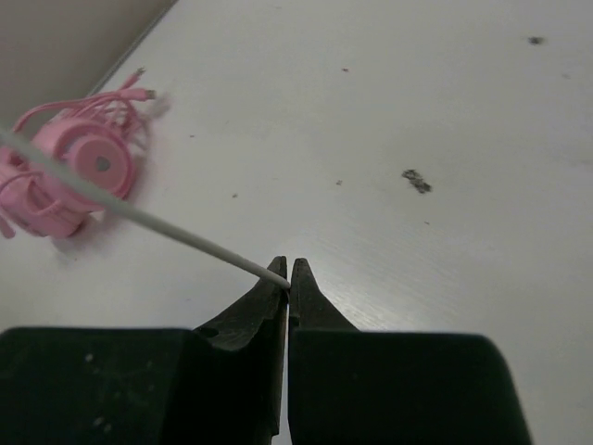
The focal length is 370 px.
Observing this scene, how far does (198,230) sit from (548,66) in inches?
13.72

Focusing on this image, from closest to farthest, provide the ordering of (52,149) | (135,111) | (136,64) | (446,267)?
(446,267) → (52,149) → (135,111) → (136,64)

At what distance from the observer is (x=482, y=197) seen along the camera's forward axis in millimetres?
273

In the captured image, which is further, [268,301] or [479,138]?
[479,138]

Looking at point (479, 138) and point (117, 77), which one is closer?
point (479, 138)

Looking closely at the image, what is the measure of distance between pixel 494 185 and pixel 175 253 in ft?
0.974

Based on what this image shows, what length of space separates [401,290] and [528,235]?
0.312ft

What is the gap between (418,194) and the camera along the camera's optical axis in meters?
0.295

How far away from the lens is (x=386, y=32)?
1.286 feet

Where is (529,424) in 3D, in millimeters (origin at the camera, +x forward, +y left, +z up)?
(205, -128, -117)

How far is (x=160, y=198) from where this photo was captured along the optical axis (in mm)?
415

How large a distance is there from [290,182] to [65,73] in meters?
0.527

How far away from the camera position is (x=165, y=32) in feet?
1.944

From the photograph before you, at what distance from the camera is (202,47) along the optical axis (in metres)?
0.526

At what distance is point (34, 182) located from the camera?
1.226 feet

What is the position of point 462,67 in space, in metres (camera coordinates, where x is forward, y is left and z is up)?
(0.333, -0.146, 0.141)

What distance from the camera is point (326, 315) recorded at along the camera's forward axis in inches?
3.44
